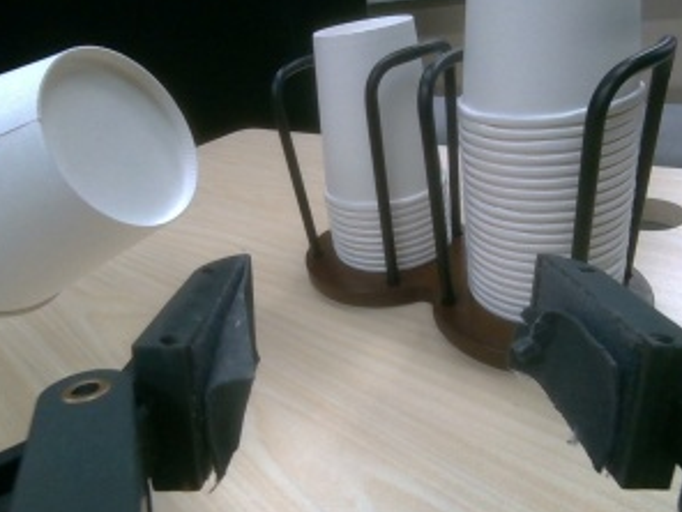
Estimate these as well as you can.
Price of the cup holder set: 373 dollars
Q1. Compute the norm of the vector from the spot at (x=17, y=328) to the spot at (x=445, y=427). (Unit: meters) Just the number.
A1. 0.302

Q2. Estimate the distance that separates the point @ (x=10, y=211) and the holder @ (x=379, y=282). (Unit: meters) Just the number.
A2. 0.193

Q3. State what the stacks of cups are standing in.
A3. The stacks of cups are standing in a holder with a brown base and black bars.

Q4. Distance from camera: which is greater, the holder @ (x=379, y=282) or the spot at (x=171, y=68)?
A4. spot at (x=171, y=68)

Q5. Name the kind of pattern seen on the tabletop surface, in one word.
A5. Woodgrain

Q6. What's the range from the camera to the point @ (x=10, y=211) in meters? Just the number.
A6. 0.136

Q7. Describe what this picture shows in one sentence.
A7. A black gripper is open over a light wooden table with stacks of white cups in a rack and another white cup tilted at the left.

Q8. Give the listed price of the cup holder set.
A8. The cup holder set is priced at 373 dollars.

